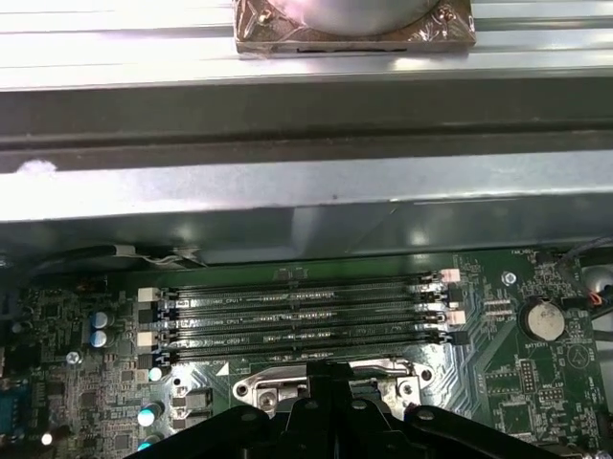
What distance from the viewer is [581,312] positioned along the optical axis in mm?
207

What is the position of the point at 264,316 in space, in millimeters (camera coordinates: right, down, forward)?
(-22, 42, 196)

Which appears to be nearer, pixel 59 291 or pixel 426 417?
pixel 426 417

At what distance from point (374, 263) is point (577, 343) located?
119mm

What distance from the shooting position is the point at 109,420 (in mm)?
185

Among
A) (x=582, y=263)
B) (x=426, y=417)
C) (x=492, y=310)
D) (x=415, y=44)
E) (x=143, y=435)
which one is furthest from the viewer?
(x=415, y=44)

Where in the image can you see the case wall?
[306,201]

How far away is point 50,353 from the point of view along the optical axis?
0.19m

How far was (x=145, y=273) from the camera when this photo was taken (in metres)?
0.20

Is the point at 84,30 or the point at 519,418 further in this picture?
the point at 84,30

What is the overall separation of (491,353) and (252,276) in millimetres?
134

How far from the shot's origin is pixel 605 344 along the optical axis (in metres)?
0.22

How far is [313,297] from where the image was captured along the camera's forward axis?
0.20 metres

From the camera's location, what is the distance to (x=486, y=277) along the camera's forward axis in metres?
0.21

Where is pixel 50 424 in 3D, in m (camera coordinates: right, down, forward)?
(-0.125, 0.093, 0.183)

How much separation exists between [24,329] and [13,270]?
0.06 m

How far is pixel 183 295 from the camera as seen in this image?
195mm

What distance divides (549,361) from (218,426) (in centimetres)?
18.5
